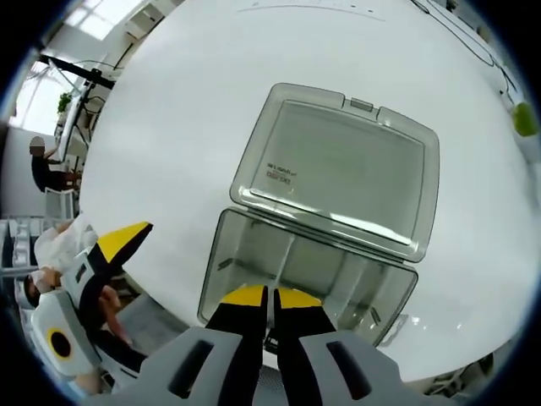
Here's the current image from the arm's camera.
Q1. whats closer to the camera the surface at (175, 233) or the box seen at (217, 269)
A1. the box seen at (217, 269)

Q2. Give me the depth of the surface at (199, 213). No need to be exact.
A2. 0.19 meters

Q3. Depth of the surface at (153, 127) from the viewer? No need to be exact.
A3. 0.22 meters

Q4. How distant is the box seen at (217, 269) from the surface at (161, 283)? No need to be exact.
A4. 0.14 meters

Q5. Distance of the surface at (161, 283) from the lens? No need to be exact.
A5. 0.21 meters

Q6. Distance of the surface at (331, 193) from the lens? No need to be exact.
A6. 0.13 meters

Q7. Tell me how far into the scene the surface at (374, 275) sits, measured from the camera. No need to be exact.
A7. 0.14 meters

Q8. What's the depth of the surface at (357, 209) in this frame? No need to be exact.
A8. 0.12 meters

